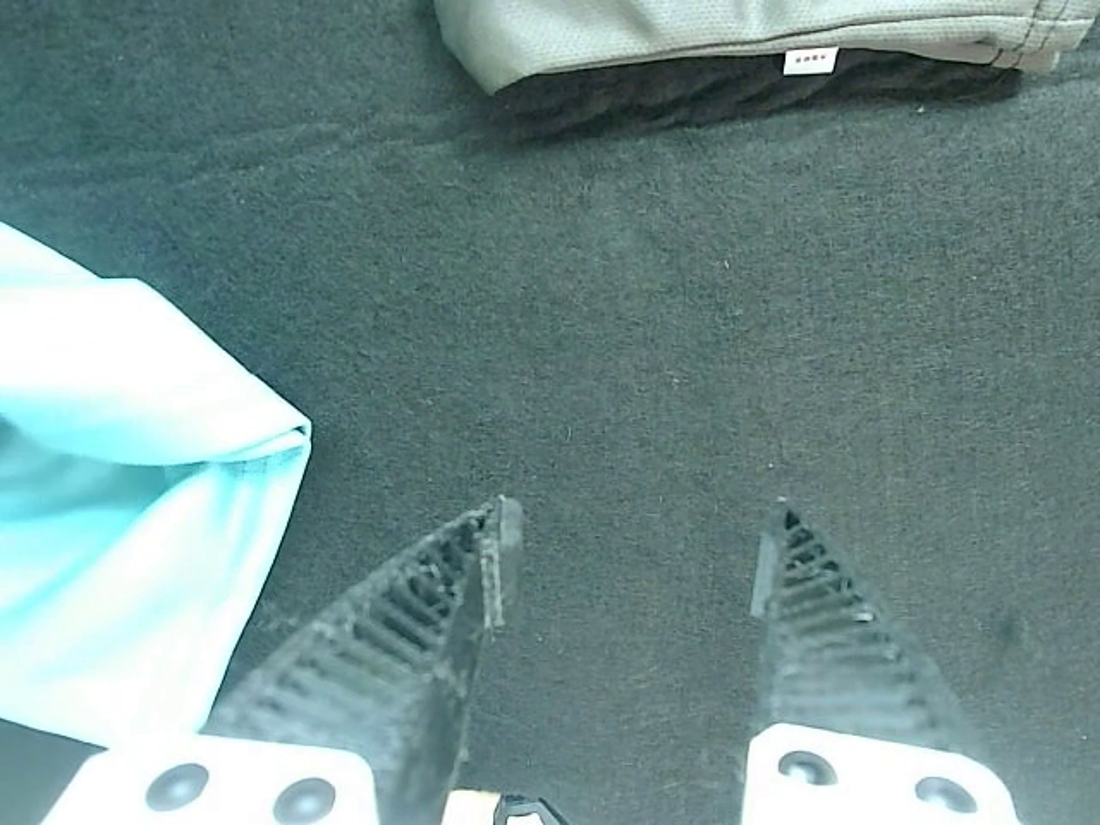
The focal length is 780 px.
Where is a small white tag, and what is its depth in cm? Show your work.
Location: (803, 61)
Edge pixels: (783, 63), (835, 60)
Apparent span = sqrt((835 - 783)^2 + (63 - 60)^2) = 52 px
Real span ≈ 1.4 cm
Depth = focal length * real span / apparent span = 780 * 1.4 / 52 = 21.0 cm
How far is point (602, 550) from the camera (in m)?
0.249
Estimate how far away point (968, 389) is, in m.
0.240
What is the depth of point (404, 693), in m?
0.089
